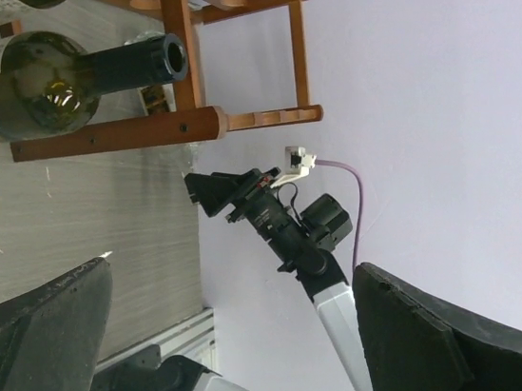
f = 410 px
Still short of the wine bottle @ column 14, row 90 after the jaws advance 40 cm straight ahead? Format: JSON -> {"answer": false}
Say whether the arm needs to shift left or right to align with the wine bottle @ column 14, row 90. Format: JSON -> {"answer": "left"}
